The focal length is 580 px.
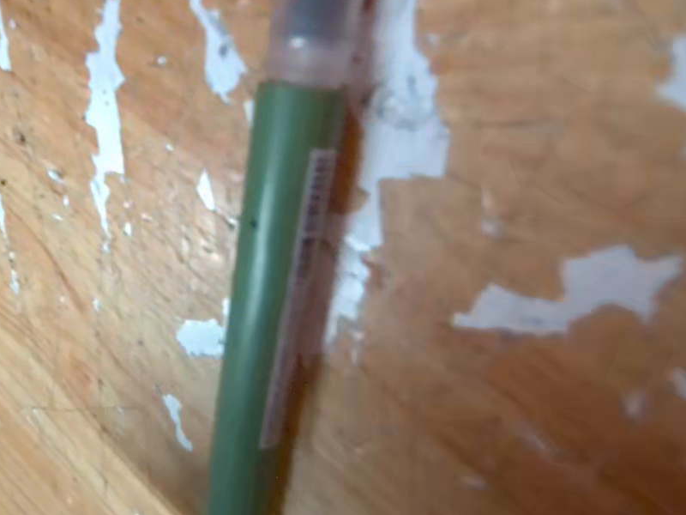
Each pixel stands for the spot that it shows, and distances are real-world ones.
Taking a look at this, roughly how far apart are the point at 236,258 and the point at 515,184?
0.037 metres

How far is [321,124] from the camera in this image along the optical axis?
0.256 ft

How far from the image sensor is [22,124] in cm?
10.2

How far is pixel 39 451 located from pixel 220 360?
0.193 ft

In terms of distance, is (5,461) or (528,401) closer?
(528,401)

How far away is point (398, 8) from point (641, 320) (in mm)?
44

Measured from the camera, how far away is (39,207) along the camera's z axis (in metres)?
0.105

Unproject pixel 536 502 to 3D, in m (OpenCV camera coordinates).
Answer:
(0.024, 0.030, 0.087)

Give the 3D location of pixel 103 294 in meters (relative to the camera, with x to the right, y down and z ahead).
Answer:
(-0.046, 0.007, 0.104)

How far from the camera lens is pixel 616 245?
0.256 feet

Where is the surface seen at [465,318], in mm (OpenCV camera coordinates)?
(15, 8, 84)

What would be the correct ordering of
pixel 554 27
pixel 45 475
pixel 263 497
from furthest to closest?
pixel 45 475
pixel 263 497
pixel 554 27

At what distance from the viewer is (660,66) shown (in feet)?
0.241

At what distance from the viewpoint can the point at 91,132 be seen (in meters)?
0.098

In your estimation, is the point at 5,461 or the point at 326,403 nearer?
the point at 326,403

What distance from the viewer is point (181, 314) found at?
9.9 centimetres

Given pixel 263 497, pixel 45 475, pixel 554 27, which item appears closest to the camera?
pixel 554 27

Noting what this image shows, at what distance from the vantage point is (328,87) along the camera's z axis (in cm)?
7.8

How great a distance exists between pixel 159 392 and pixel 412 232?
0.177 ft

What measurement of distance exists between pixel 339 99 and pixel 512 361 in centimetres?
3.9

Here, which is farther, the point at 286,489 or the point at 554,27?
the point at 286,489

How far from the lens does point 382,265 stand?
8.6 centimetres

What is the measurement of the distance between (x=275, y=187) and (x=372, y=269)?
0.060 ft
